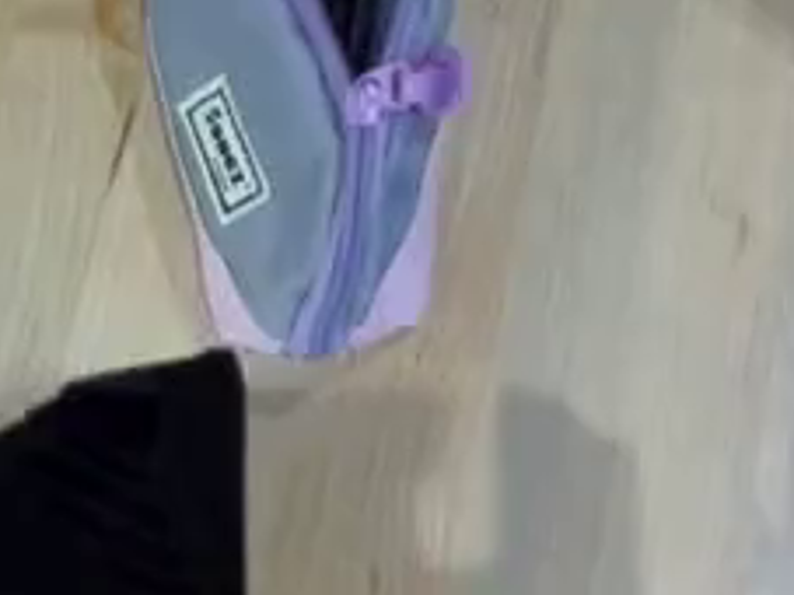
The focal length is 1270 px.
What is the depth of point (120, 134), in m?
0.433
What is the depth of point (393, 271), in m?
0.397
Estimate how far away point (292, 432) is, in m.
0.415
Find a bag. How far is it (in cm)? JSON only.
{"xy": [299, 124], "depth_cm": 34.4}
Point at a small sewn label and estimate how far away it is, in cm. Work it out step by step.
Position in the image: (236, 180)
Opposite edges: (198, 93), (248, 212)
Size in pixels = √((248 - 198)² + (212 - 93)²) = 129 px
Real size ≈ 3.9 cm
Depth = focal length × real size / size in pixels = 1270 × 3.9 / 129 = 38.4 cm
